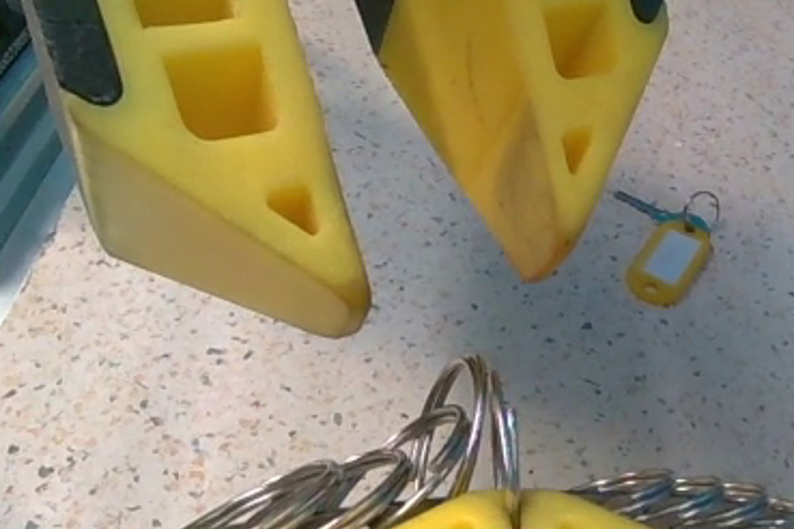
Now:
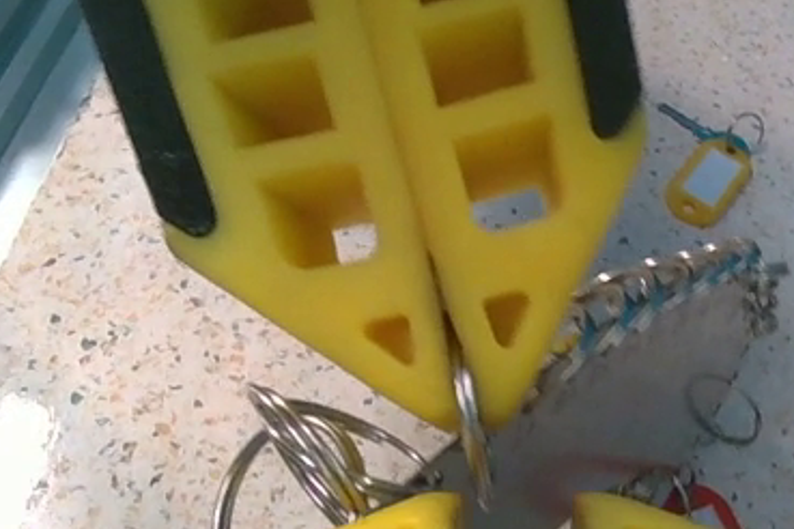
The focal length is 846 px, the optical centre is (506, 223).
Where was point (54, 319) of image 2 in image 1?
[12, 449]
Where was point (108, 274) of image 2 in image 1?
[68, 400]
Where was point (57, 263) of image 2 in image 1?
[16, 394]
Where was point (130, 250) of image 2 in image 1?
[90, 375]
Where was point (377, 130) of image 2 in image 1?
moved
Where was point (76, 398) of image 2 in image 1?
[31, 528]
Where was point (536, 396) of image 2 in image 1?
moved
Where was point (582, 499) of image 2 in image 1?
on the gripper
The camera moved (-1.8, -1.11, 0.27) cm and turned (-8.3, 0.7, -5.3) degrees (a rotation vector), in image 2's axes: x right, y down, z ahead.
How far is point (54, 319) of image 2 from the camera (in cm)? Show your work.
In image 1: (12, 449)
Lens distortion: small
Without the rotation = (12, 449) rotated by (8.3, -0.7, 5.3) degrees = (-3, 277)
Disparity in x = -3 - 54 = -57 px
Pixels from centre = -3 - 506 = -509 px
Depth = (focal length × move right - pixels from centre × move ahead) / disparity = (846 × (-1.8) - (-509) × 0.27) / (-57) = (-1522.8 - (-137.43)) / (-57) = -1385.37 / (-57) = 24.3 cm
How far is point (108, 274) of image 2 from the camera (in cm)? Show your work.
In image 1: (68, 400)
Lens distortion: small
Without the rotation = (68, 400) rotated by (8.3, -0.7, 5.3) degrees = (53, 235)
Disparity in x = 53 - 108 = -55 px
Pixels from centre = 53 - 506 = -453 px
Depth = (focal length × move right - pixels from centre × move ahead) / disparity = (846 × (-1.8) - (-453) × 0.27) / (-55) = (-1522.8 - (-122.31)) / (-55) = -1400.49 / (-55) = 25.5 cm
